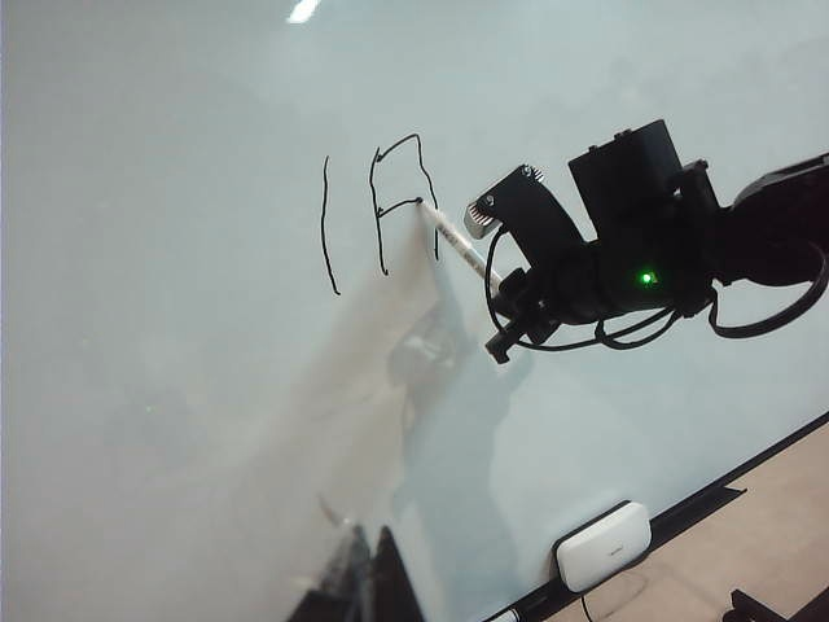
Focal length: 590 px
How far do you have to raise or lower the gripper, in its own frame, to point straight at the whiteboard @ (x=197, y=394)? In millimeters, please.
Down 217 millimetres.
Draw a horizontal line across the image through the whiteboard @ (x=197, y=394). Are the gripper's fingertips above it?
No.
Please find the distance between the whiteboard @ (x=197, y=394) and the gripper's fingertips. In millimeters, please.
435 millimetres.
